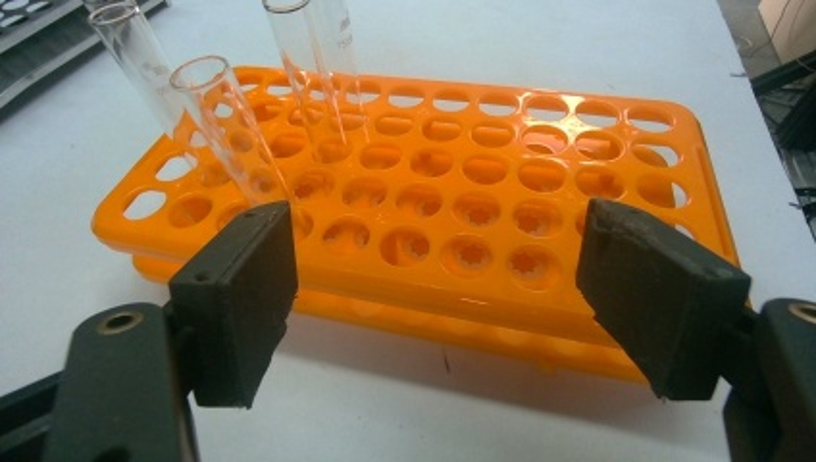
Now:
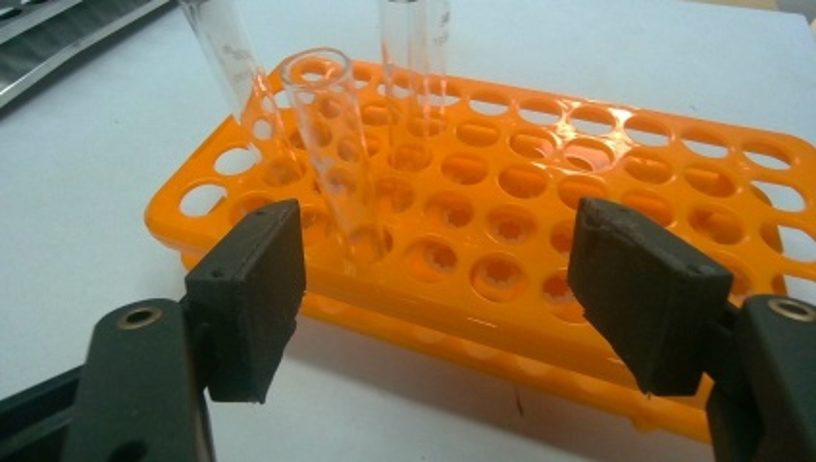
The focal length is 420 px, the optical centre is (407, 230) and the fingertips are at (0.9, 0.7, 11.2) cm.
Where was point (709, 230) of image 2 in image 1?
[610, 193]
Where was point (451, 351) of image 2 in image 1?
[388, 321]
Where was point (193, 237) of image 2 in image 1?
[136, 238]
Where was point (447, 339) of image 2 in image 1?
[390, 311]
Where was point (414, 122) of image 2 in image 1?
[333, 120]
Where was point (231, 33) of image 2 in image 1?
[149, 51]
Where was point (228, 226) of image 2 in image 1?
[173, 226]
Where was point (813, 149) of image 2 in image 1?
[688, 112]
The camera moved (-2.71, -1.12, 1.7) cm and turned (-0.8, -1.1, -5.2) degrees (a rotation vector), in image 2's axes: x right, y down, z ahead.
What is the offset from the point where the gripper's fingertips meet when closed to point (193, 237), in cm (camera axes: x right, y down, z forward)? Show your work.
Match in image 1: (136, 238)
Lens distortion: small
Corrected for the turn = (136, 238) rotated by (0.8, 1.1, 5.2) degrees = (148, 208)
Parallax in x = 148 - 193 = -45 px
Pixels from centre = 148 - 407 = -259 px
Depth = (focal length * move right - pixels from centre * move ahead) / parallax = (420 * (-2.71) - (-259) * 1.7) / (-45) = (-1138.2 - (-440.3)) / (-45) = -697.9 / (-45) = 15.5 cm
Right of the camera = (x - centre x) * depth / focal length = (193 - 407) * 15.5 / 420 = -7.9 cm
Down from the camera = (y - centre y) * depth / focal length = (237 - 230) * 15.5 / 420 = 0.3 cm
Offset = (right, down, depth) - fingertips = (-7.9, 0.3, 15.5) - (0.9, 0.7, 11.2) = (-8.8, -0.4, 4.3) cm
Would closing now pinch that exact spot? no
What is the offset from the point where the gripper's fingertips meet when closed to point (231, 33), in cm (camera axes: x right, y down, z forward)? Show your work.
Match in image 1: (149, 51)
Lens distortion: small
Corrected for the turn = (149, 51) rotated by (0.8, 1.1, 5.2) degrees = (176, 24)
Parallax in x = 176 - 231 = -55 px
Pixels from centre = 176 - 407 = -231 px
Depth = (focal length * move right - pixels from centre * move ahead) / parallax = (420 * (-2.71) - (-231) * 1.7) / (-55) = (-1138.2 - (-392.7)) / (-55) = -745.5 / (-55) = 13.6 cm
Right of the camera = (x - centre x) * depth / focal length = (231 - 407) * 13.6 / 420 = -5.7 cm
Down from the camera = (y - centre y) * depth / focal length = (33 - 230) * 13.6 / 420 = -6.4 cm
Offset = (right, down, depth) - fingertips = (-5.7, -6.4, 13.6) - (0.9, 0.7, 11.2) = (-6.6, -7.1, 2.4) cm
Would closing now pinch that exact spot? no
